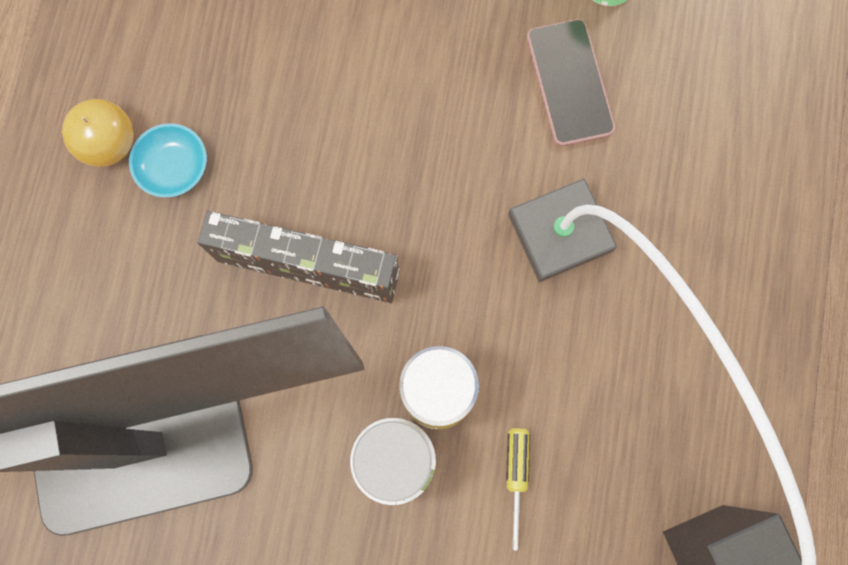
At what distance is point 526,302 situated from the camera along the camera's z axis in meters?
0.951

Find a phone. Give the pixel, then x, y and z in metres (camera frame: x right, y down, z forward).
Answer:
[570, 82], at (0.164, -0.224, 0.991)

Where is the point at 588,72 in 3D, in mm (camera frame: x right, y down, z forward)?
(185, -236, 993)

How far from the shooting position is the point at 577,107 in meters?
0.985

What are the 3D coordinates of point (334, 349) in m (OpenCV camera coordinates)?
(-0.066, 0.049, 0.650)

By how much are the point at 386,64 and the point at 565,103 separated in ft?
0.682

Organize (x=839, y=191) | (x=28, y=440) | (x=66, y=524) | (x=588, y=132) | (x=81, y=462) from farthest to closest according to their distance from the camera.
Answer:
(x=839, y=191) > (x=588, y=132) > (x=66, y=524) > (x=81, y=462) > (x=28, y=440)

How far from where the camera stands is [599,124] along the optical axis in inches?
38.62

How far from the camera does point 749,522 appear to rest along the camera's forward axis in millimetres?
776

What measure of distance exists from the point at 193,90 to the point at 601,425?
58.3 cm

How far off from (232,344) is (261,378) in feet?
0.595

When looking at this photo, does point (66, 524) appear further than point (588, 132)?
No

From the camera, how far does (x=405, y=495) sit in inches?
31.94

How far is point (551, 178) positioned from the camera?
3.208 ft

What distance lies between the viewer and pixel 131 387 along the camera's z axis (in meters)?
0.598

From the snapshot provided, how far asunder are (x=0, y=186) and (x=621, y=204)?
2.255ft

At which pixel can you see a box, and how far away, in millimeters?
[299, 256], 871 millimeters

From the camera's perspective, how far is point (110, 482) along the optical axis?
907 millimetres

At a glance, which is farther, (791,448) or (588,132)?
(588,132)
